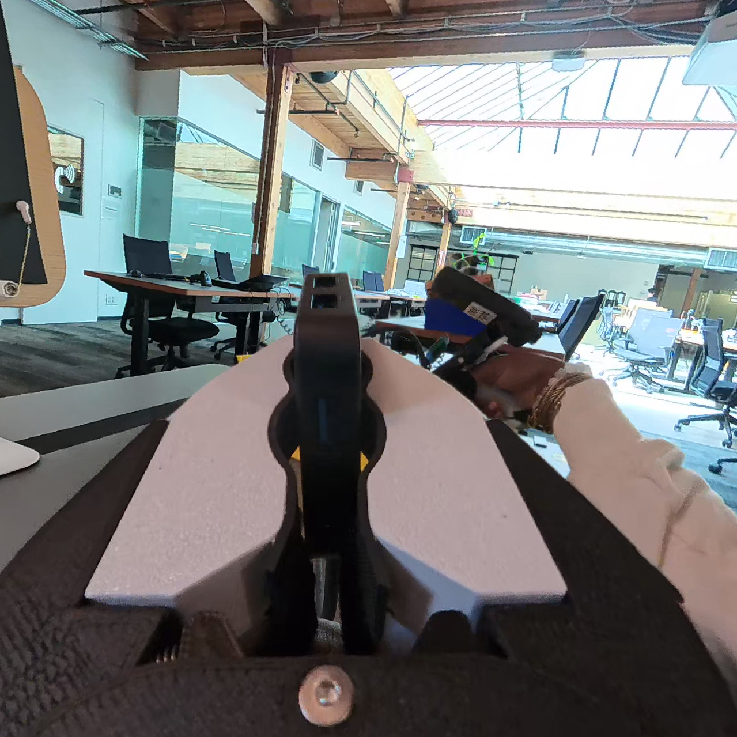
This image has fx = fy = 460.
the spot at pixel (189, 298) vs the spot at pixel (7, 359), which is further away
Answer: The spot at pixel (7, 359)
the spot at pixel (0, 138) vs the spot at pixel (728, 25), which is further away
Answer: The spot at pixel (728, 25)
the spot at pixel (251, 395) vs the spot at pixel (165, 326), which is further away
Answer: The spot at pixel (165, 326)
